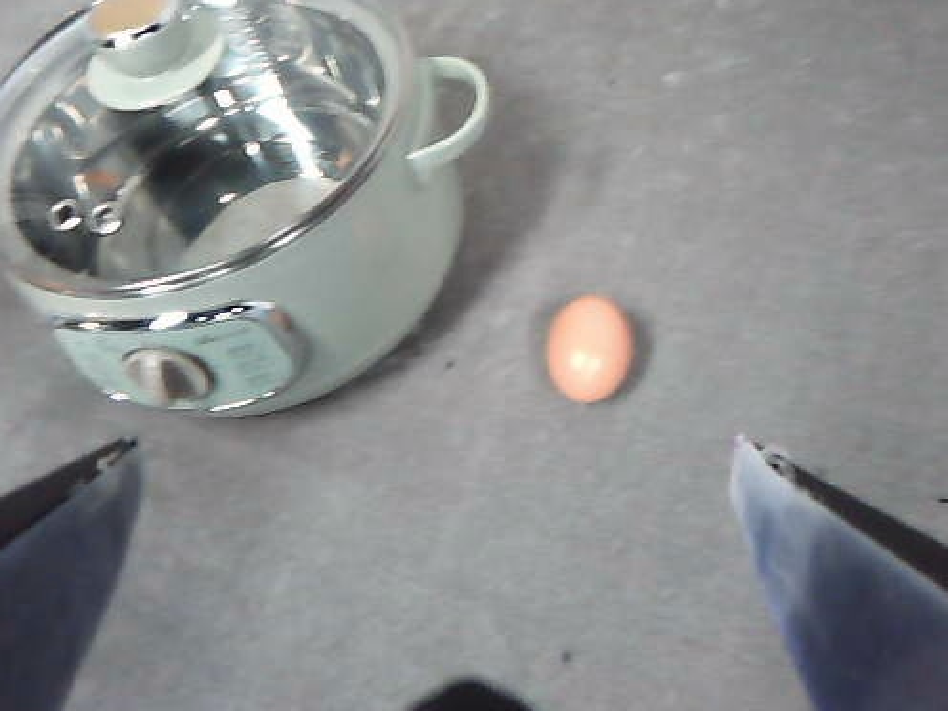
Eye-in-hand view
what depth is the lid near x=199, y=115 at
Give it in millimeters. Approximately 514 millimetres.
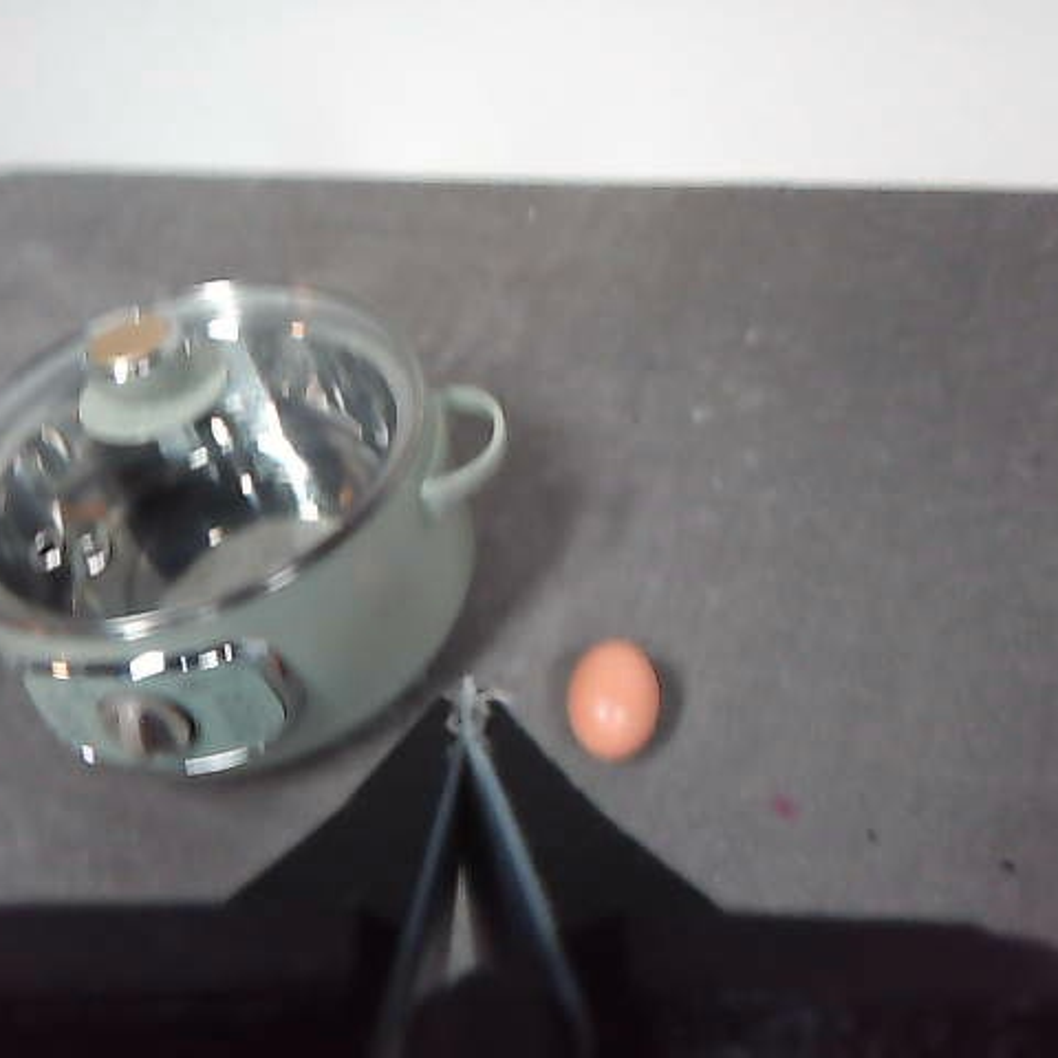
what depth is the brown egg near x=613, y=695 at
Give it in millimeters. Approximately 451 millimetres.
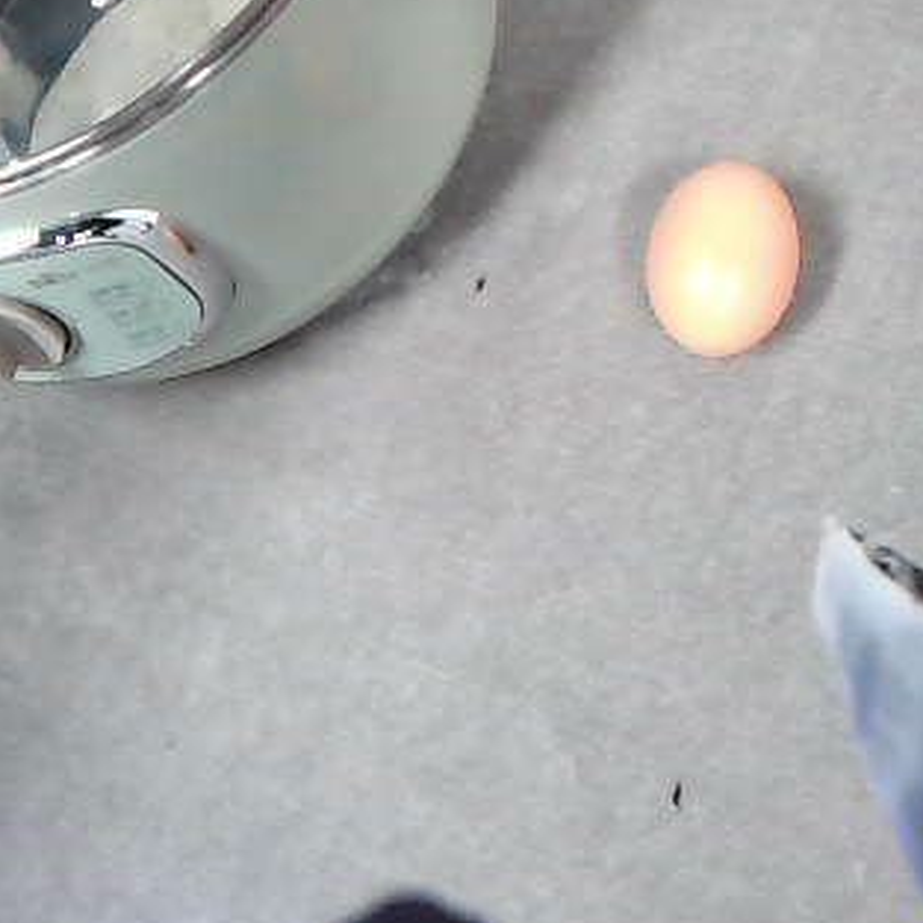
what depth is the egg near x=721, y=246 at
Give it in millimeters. Approximately 373 millimetres.
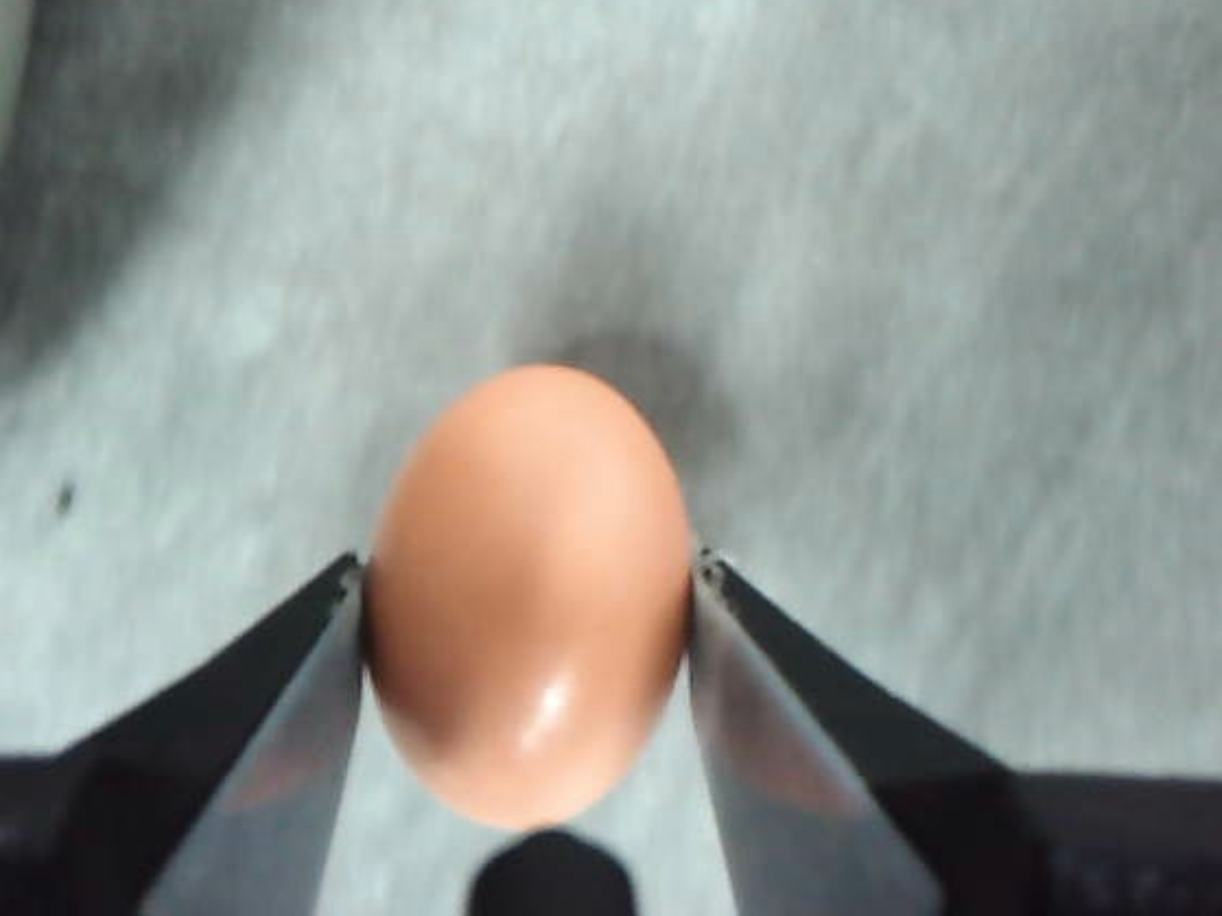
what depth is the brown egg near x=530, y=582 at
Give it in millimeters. Approximately 111 millimetres.
